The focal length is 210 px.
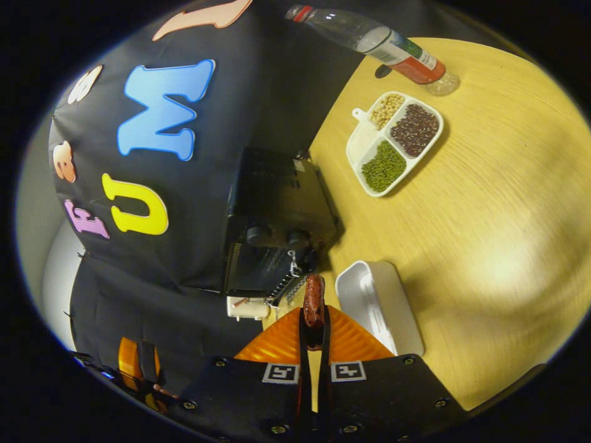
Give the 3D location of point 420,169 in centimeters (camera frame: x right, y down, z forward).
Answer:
(14.3, -7.0, 19.1)

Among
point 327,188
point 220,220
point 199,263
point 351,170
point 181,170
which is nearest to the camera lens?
point 351,170

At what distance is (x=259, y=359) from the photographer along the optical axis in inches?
2.79

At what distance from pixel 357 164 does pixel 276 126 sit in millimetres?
283

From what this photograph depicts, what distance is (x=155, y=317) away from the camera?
0.954m

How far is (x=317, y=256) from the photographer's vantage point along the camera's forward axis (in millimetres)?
413

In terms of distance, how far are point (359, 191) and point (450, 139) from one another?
0.571 feet

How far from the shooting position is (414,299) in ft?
0.577

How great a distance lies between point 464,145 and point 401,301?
198mm

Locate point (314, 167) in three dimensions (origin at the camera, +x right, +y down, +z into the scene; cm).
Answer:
(4.6, -15.2, 47.8)

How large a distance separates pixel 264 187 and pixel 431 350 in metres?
0.347

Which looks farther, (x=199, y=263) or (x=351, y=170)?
(x=199, y=263)

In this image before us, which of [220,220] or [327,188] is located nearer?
[327,188]

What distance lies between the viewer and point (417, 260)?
18.6 centimetres

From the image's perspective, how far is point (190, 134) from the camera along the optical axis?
1.454ft

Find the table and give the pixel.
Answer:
[503, 214]

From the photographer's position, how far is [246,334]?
45.27 inches

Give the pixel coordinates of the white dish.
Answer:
[384,309]

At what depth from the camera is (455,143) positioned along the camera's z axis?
14.3 cm
